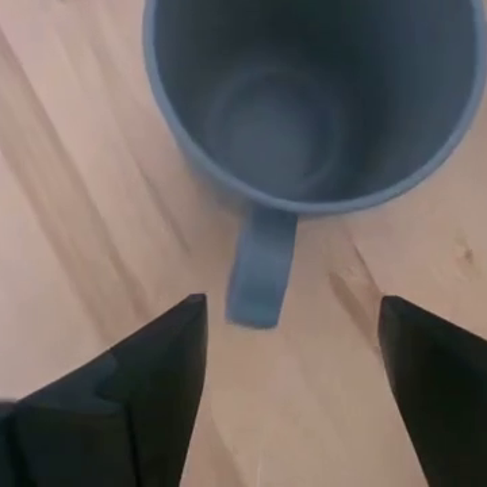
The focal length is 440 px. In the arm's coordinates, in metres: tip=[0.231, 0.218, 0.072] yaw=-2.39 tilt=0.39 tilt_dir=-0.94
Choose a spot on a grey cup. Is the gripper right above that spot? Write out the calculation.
Grey cup: pixel (318, 92)
Going straight down, the gripper lands at: (296, 315)
Gap right in the image ≈ 0.020 m
Gap up in the image ≈ 0.083 m
Image right, in the arm's axes = (cos(yaw), sin(yaw)) = (cos(-2.39), sin(-2.39)) = (-0.731, -0.683)
Image up, in the arm's axes = (-sin(yaw), cos(yaw)) = (0.683, -0.731)
Move = gap right × image right + gap up × image up = 0.020 × (-0.731, -0.683) + 0.083 × (0.683, -0.731) = (0.042, -0.074) m
New position = tip + move = (0.231, 0.218) + (0.042, -0.074) = (0.273, 0.144) m
Distance to move = √(0.042² + (-0.074)²) = 0.085 m
Lined up (within 0.02 m)? 0.085 ≥ 0.02, so no
